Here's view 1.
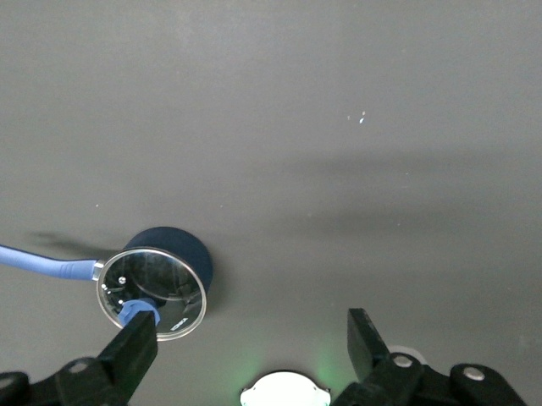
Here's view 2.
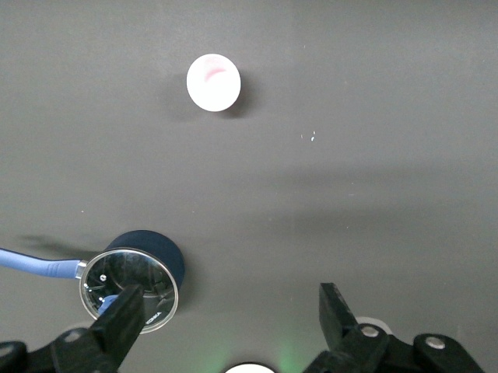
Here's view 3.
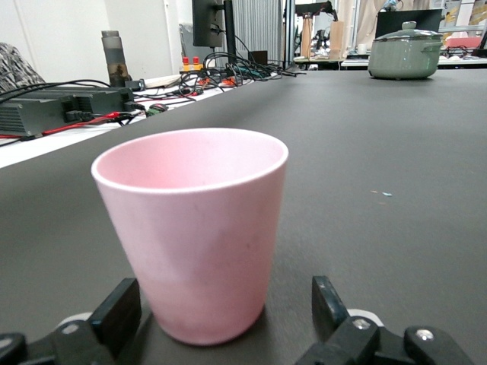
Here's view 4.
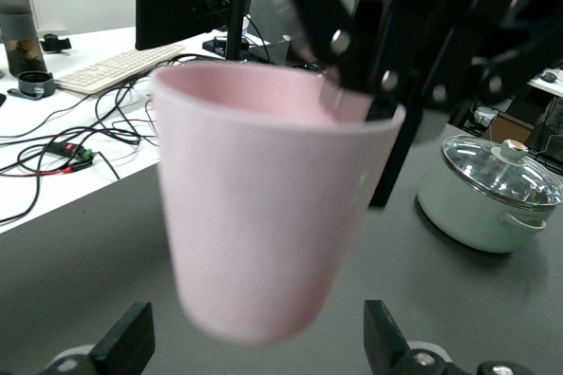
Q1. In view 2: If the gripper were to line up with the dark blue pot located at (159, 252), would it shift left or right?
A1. Pretty sure it's left.

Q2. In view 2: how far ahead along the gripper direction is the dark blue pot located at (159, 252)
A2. I'd say 36.5 cm.

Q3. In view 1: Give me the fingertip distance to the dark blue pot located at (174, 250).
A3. About 37.3 cm straight-line.

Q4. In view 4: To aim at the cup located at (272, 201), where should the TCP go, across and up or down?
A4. Jog 0.7 cm right and 6.1 cm up.

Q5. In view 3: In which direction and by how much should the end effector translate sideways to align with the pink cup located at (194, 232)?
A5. For the pink cup located at (194, 232): 0.6 cm left.

